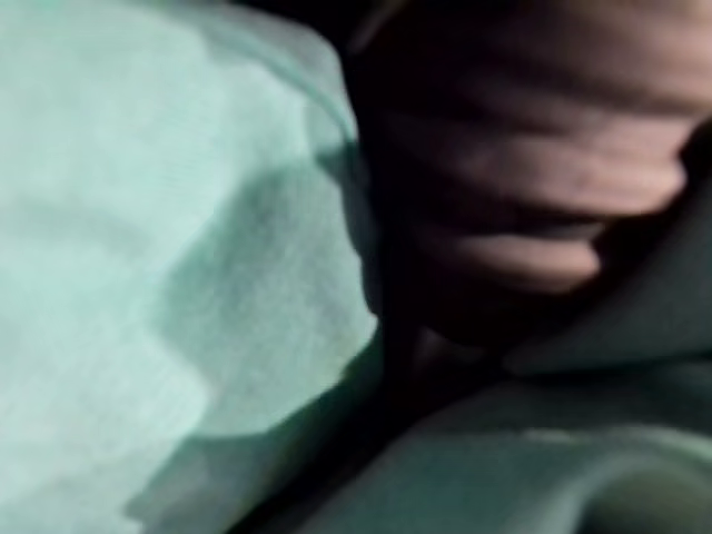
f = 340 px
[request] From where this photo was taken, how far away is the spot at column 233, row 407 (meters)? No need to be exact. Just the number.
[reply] 0.06
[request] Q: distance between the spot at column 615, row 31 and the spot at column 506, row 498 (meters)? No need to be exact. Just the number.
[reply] 0.06
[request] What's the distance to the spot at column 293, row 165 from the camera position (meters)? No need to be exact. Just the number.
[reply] 0.06
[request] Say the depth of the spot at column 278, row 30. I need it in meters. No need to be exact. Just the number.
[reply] 0.06
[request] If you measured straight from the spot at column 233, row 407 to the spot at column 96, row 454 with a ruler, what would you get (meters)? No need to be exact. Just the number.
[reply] 0.02
